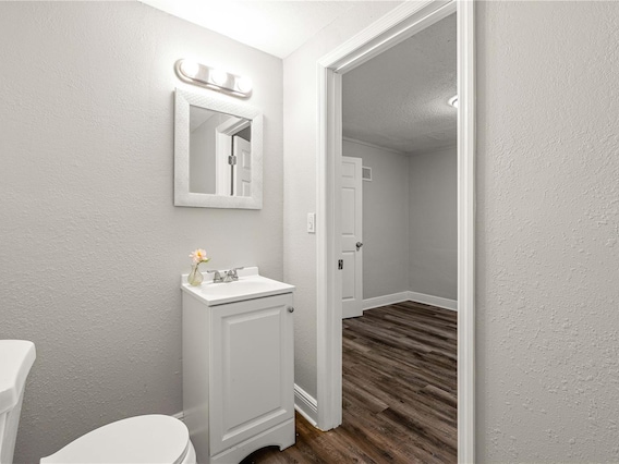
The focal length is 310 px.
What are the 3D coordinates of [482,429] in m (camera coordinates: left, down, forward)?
(-0.61, 0.70, 1.11)

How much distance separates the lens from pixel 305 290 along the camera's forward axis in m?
1.94

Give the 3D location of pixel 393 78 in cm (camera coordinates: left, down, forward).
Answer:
(-68, -123, 251)

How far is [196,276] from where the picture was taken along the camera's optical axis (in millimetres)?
1697

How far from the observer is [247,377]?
151 centimetres

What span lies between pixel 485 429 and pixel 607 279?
65 cm

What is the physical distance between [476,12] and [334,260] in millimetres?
1246

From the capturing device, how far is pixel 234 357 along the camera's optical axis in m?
1.46

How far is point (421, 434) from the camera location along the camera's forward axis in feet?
5.72

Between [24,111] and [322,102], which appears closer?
[24,111]

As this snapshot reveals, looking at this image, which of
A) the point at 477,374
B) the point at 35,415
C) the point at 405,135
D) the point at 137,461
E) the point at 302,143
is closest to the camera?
the point at 137,461

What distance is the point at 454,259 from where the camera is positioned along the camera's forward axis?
439 centimetres

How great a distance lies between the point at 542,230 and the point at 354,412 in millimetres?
1553

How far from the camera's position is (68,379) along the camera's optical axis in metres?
1.42

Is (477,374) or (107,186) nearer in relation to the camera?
(477,374)

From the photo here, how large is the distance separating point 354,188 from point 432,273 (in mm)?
1808

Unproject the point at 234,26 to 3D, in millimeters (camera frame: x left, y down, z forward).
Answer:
(441, -1205, 1799)

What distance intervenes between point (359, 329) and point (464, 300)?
8.51 ft

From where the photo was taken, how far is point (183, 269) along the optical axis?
1.75 m

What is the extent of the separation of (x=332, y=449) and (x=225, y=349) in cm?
80

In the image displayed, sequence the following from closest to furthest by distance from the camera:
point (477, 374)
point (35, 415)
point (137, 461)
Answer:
1. point (137, 461)
2. point (477, 374)
3. point (35, 415)

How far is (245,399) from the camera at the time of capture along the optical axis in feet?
4.93

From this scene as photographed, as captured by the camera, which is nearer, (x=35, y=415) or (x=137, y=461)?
(x=137, y=461)
